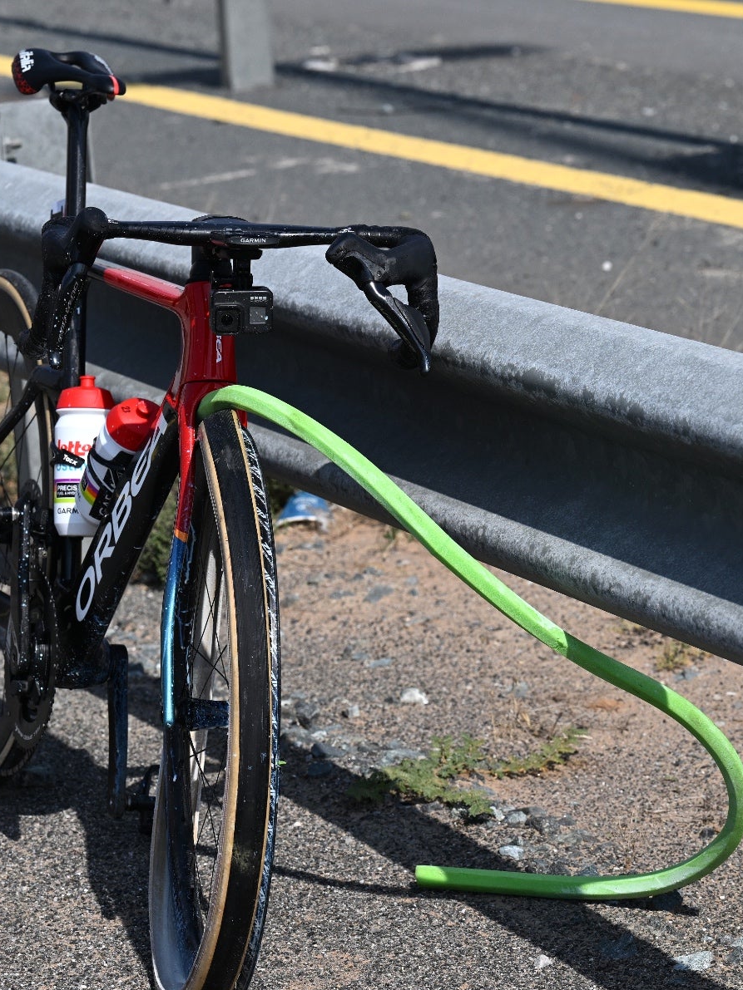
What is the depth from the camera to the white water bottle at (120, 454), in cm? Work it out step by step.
Opposite edges: (143, 398), (79, 514)
Physical size across the view ≈ 23.4 cm
Apparent size = sqrt((143 - 79)^2 + (514 - 398)^2) = 132 px
Focal length ≈ 1810 px
Depth = focal length * physical size / apparent size = 1810 * 23.4 / 132 = 320.9 cm
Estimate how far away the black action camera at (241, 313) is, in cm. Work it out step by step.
Opposite edges: (209, 310), (272, 310)
Physical size across the view ≈ 9.5 cm
Apparent size = 272 - 209 = 63 px
Depth = focal length * physical size / apparent size = 1810 * 9.5 / 63 = 272.9 cm
